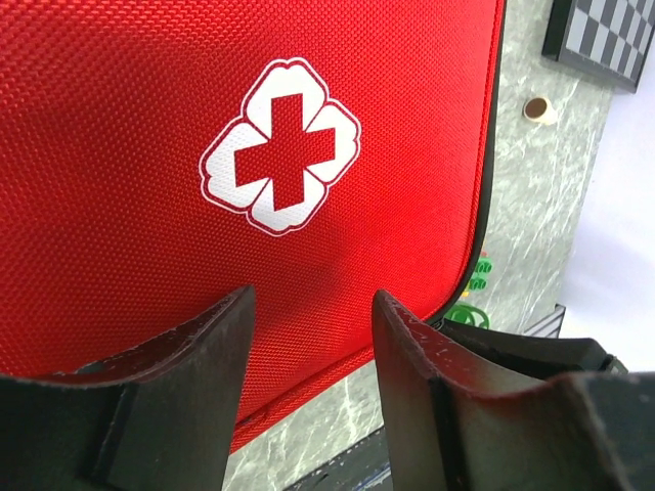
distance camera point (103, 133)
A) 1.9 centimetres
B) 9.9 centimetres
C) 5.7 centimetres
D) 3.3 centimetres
B) 9.9 centimetres
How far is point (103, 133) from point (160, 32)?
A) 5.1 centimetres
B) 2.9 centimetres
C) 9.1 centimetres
B) 2.9 centimetres
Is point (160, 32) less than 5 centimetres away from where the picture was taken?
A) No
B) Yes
A) No
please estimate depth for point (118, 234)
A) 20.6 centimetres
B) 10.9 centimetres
B) 10.9 centimetres
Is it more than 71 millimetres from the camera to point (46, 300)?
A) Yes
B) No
A) Yes
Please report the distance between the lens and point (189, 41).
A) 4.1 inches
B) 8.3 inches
A) 4.1 inches
